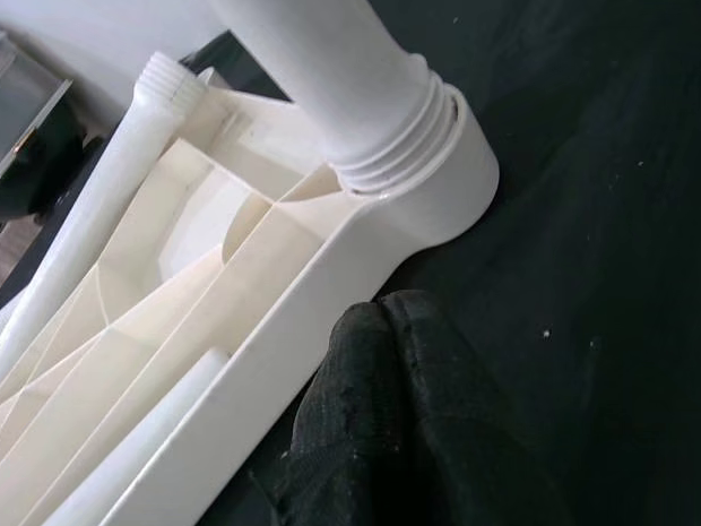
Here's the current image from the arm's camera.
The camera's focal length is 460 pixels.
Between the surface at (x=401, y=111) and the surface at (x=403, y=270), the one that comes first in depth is the surface at (x=401, y=111).
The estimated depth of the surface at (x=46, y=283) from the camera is 34.2 cm.
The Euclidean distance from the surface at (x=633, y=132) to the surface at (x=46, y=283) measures 37.6 cm.
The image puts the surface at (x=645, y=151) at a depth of 15.7 cm.
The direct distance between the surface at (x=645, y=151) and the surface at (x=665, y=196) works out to 2.1 cm.
